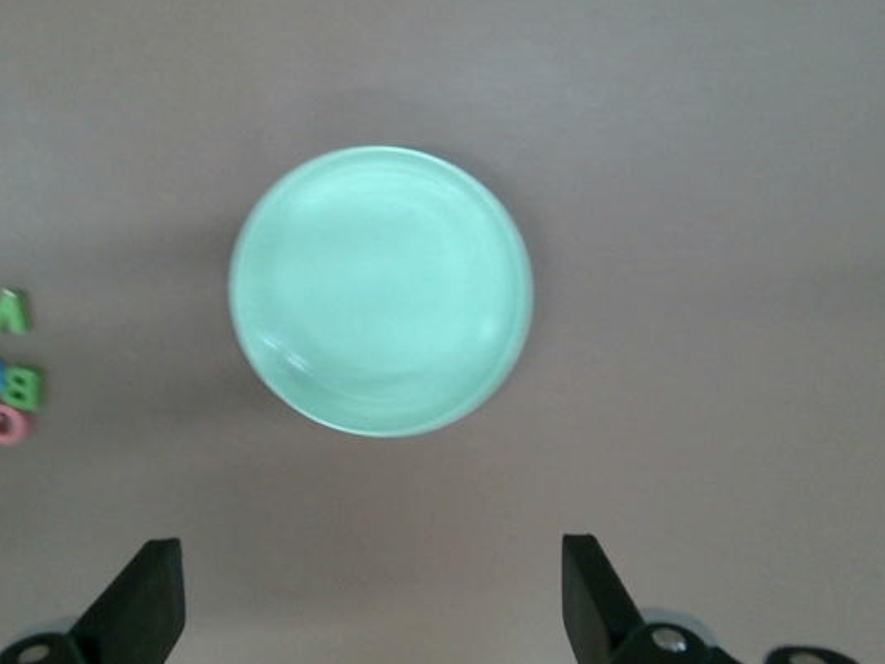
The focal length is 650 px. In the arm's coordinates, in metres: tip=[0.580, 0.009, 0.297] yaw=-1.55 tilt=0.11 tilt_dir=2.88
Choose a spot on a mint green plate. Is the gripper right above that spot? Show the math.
Mint green plate: pixel (381, 292)
Where the gripper would land: (408, 303)
Offset right in the picture ≈ -0.018 m
Offset up in the picture ≈ 0.009 m
Picture right, in the arm's axes = (cos(yaw), sin(yaw)) = (cos(-1.55), sin(-1.55)) = (0.021, -1.000)
Picture up, in the arm's axes = (-sin(yaw), cos(yaw)) = (1.000, 0.021)
Move = offset right * picture right + offset up * picture up = -0.018 * (0.021, -1.000) + 0.009 * (1.000, 0.021) = (0.009, 0.018) m
Goal = tip + move = (0.580, 0.009) + (0.009, 0.018) = (0.589, 0.027) m
Distance to move = sqrt(0.009^2 + 0.018^2) = 0.02012 m
Lined up (within 0.02 m)? 0.02012 >= 0.02, so no
